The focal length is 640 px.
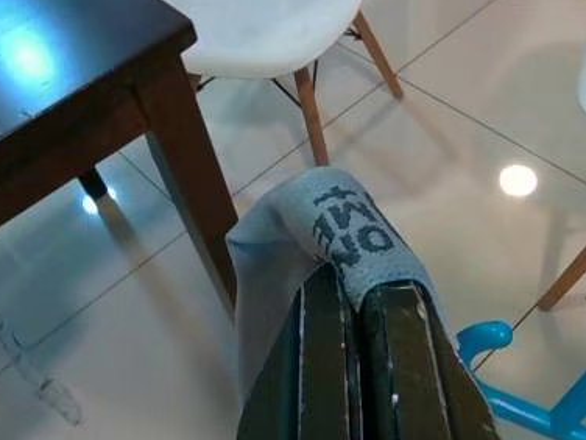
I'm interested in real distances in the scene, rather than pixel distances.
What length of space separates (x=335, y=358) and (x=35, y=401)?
1.088m

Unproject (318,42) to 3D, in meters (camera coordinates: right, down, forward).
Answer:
(0.037, -0.244, 0.874)

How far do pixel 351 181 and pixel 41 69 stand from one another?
37.3 centimetres

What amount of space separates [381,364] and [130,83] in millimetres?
387

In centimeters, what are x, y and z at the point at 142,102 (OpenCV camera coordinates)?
(-10.5, -8.3, 45.2)

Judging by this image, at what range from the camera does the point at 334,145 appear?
4.068 feet

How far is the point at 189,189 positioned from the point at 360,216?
1.469ft

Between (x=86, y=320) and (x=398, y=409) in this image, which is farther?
(x=86, y=320)

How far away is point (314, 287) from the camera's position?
90 millimetres

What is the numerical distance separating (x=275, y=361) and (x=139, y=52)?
0.377 metres

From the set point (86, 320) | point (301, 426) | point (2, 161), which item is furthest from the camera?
point (86, 320)

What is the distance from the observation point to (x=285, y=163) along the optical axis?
1.245m

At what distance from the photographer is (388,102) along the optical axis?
1.295 meters

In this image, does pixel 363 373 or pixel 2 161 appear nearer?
pixel 363 373

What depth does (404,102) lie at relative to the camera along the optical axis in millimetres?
1290

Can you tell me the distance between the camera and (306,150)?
4.109 feet

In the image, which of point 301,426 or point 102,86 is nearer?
point 301,426

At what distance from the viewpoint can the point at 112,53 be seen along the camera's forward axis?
0.424 meters

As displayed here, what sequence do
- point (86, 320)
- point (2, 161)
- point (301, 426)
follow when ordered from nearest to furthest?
1. point (301, 426)
2. point (2, 161)
3. point (86, 320)

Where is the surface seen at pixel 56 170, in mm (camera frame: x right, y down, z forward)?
(-161, -34, 442)

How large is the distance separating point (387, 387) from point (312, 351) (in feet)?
0.034

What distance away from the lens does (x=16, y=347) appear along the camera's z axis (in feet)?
3.644

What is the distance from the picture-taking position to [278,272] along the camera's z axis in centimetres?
13.1
